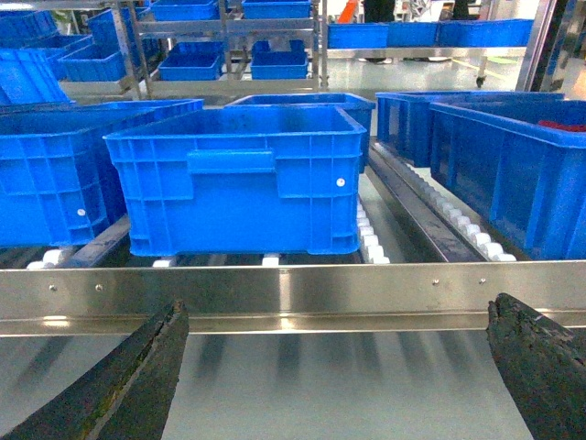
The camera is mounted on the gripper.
Input: How far are the tips of the gripper jaws from the blue crate near 231,179 (inches)?
Output: 14.5
Input: Is the fingertip distance to the handle shorter than 10 inches? (Y/N)
Output: N
